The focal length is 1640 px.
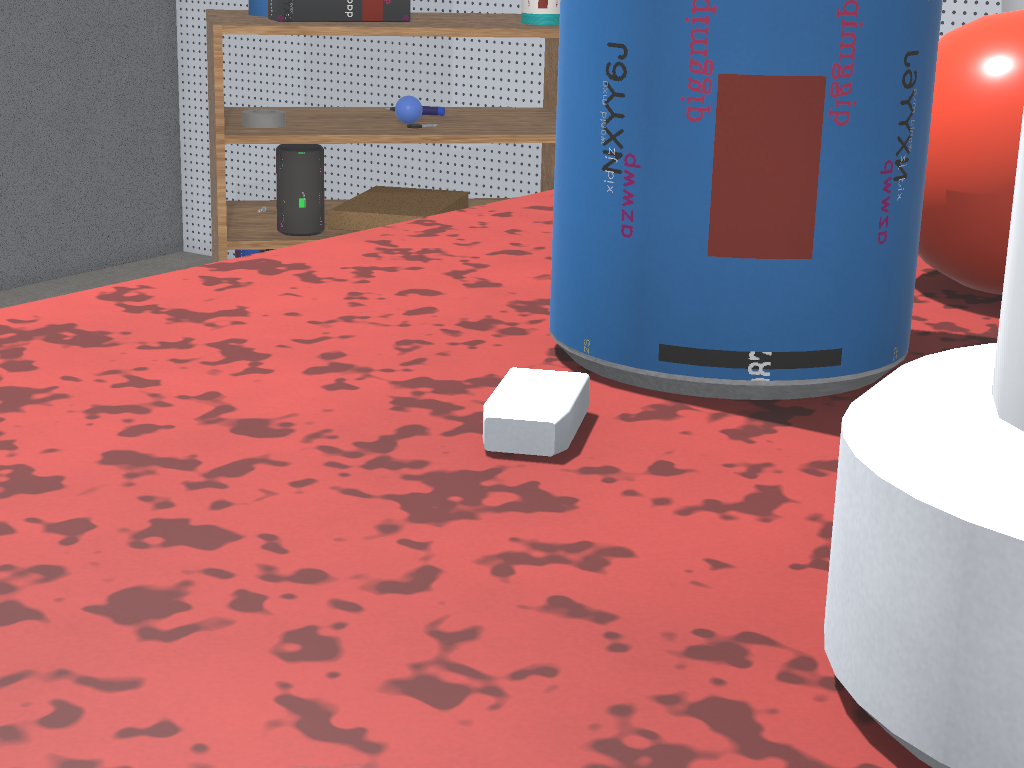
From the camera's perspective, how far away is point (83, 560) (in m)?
0.228

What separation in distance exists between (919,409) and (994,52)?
211mm

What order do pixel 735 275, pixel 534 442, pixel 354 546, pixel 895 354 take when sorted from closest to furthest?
pixel 354 546 → pixel 534 442 → pixel 735 275 → pixel 895 354

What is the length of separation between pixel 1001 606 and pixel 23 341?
0.764 ft

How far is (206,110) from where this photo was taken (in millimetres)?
4148

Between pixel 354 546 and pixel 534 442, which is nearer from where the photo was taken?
pixel 354 546

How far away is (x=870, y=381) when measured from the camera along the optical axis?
321 mm

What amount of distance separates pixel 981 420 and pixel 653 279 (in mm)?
128

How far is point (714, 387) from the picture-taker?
0.309m

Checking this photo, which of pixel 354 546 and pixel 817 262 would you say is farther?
pixel 817 262

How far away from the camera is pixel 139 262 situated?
415.5cm

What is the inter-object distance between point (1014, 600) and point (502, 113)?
237.9 cm

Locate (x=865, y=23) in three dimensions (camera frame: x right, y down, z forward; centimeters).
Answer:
(6.3, -6.4, 29.2)

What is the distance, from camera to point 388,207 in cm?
235.8

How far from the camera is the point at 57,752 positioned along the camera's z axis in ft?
0.580

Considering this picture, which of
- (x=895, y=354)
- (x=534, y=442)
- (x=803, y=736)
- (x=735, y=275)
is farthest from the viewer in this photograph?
(x=895, y=354)

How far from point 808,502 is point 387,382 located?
0.094 metres

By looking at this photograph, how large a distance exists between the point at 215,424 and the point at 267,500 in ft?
0.132

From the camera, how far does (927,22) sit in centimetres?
30.3

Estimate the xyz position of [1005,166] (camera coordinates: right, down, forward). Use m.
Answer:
(0.110, -0.049, 0.366)

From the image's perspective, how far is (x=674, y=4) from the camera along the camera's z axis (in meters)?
0.291

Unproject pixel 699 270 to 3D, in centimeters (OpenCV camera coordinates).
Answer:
(3.5, -2.1, 30.2)
